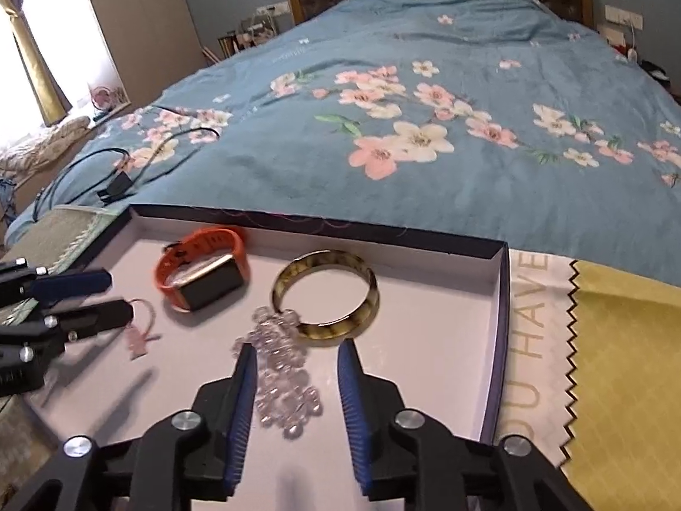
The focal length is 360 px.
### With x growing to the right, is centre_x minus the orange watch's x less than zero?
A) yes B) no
B

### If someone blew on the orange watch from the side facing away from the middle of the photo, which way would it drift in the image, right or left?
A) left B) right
B

